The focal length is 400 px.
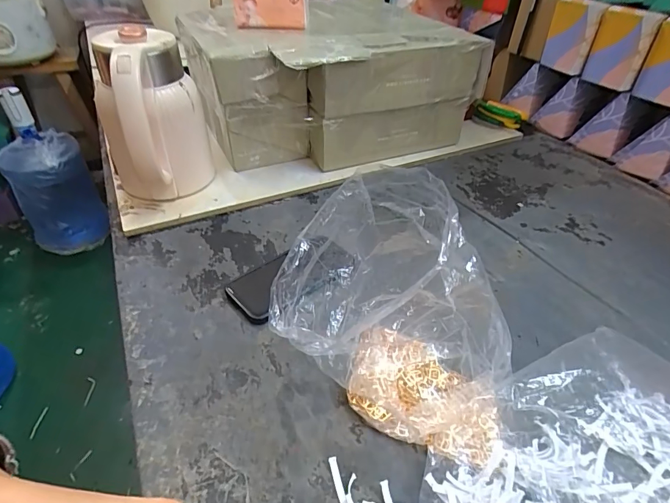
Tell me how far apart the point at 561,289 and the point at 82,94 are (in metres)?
1.95

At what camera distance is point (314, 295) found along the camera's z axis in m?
0.33

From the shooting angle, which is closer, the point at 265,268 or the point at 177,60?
the point at 265,268

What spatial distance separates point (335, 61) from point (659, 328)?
0.56m

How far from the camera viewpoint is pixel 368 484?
1.130 feet

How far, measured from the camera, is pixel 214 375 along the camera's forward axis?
42.2 cm

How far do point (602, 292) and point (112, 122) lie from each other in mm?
731

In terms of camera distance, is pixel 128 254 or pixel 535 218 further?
pixel 535 218

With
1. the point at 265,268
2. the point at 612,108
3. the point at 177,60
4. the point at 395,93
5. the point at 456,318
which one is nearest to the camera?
the point at 456,318

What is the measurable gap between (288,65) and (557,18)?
1.779 feet

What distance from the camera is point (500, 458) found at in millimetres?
345

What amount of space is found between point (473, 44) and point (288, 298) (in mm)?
603

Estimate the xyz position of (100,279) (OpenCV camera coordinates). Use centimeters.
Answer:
(-98.1, 11.9, 166.4)

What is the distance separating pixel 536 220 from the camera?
634 millimetres

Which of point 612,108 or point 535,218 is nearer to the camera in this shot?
point 535,218

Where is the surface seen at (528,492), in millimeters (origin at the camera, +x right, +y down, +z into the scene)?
(162, 202, 334)

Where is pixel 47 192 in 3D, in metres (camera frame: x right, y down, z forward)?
(-1.079, -0.221, 1.495)

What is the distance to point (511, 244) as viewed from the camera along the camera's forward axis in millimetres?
589

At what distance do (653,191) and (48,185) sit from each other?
1.81 m

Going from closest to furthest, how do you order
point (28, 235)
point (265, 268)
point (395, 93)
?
point (265, 268)
point (395, 93)
point (28, 235)

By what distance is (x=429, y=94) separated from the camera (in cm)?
70.2

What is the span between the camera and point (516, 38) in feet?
2.76

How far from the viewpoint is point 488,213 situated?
649mm
